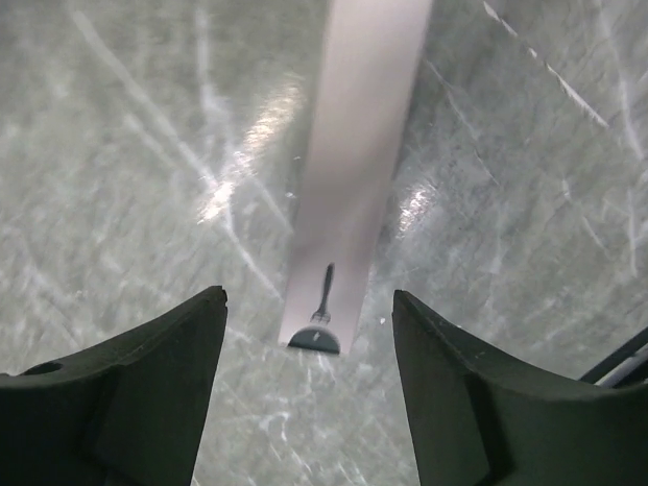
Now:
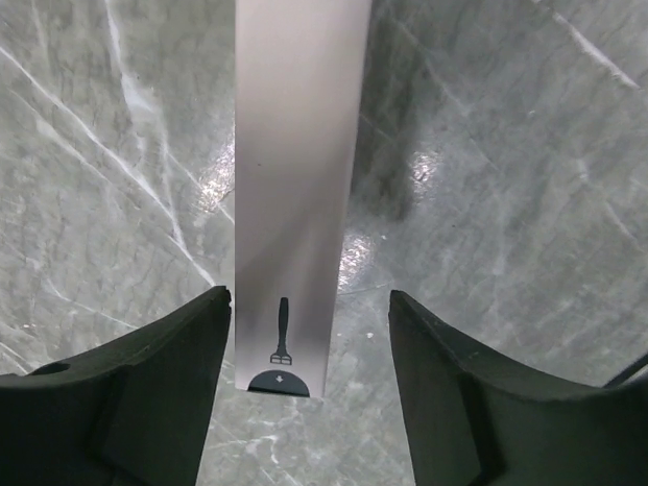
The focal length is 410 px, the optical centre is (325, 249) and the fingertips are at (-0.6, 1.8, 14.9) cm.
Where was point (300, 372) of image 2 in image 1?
[333, 330]
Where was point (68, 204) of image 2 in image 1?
[138, 186]
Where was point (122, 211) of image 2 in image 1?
[184, 195]
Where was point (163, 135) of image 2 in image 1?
[229, 134]
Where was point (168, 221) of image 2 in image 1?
[222, 207]
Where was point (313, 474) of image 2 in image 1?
[318, 453]
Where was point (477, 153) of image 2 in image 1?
[483, 169]
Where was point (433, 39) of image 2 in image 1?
[454, 77]
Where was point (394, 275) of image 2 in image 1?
[408, 267]
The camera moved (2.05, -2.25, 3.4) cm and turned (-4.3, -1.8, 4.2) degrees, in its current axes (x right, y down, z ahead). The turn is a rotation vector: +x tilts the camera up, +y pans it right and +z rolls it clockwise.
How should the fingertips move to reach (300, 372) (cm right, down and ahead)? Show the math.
Match in image 1: (333, 330)
Lens distortion: small
Corrected for the turn = (333, 330) rotated by (4.3, 1.8, -4.2) degrees = (350, 297)
Parallax in y = 297 - 372 = -75 px
Pixels from centre = 297 - 249 = 48 px
Depth = (focal length * move down - pixels from centre * move ahead) / parallax = (410 * (-2.25) - 48 * 3.4) / (-75) = (-922.5 - 163.2) / (-75) = -1085.7 / (-75) = 14.5 cm
Right of the camera = (x - centre x) * depth / focal length = (300 - 325) * 14.5 / 410 = -0.9 cm
Down from the camera = (y - centre y) * depth / focal length = (372 - 249) * 14.5 / 410 = 4.3 cm
Offset = (right, down, depth) - fingertips = (-0.9, 4.3, 14.5) - (-0.6, 1.8, 14.9) = (-0.3, 2.5, -0.4) cm
Would the fingertips close on that exact spot? maybe
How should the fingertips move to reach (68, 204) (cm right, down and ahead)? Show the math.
Match in image 1: (138, 186)
Lens distortion: small
Corrected for the turn = (138, 186) rotated by (4.3, 1.8, -4.2) degrees = (146, 169)
Parallax in x = 146 - 68 = 78 px
Pixels from centre = 146 - 325 = -179 px
Depth = (focal length * move right - pixels from centre * move ahead) / parallax = (410 * 2.05 - (-179) * 3.4) / 78 = (840.5 - (-608.6)) / 78 = 1449.1 / 78 = 18.6 cm
Right of the camera: about -11.8 cm
Down from the camera: about -2.1 cm
Offset = (right, down, depth) - fingertips = (-11.8, -2.1, 18.6) - (-0.6, 1.8, 14.9) = (-11.2, -3.9, 3.7) cm
Would the fingertips close on that exact spot? no
